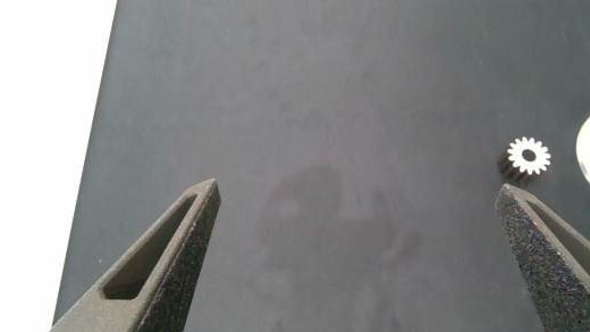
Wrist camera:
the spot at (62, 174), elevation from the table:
0.0 cm
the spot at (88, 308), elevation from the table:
28.1 cm
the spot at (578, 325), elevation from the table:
26.8 cm
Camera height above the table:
35.6 cm
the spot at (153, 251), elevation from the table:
26.6 cm
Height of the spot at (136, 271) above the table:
27.0 cm
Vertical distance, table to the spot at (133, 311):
28.1 cm
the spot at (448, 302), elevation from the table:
0.0 cm
